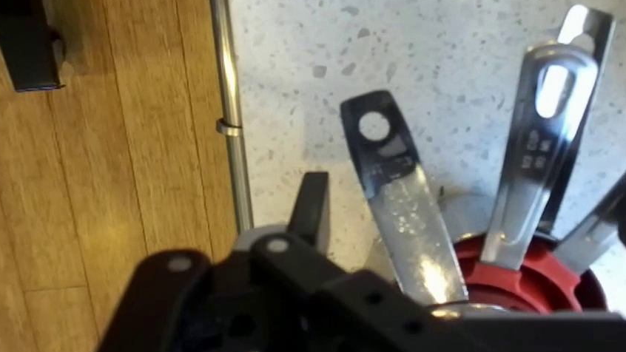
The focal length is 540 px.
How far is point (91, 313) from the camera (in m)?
1.25
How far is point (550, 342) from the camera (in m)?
0.09
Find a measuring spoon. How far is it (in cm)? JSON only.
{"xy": [413, 236], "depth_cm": 15.4}
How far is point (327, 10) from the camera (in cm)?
19.0
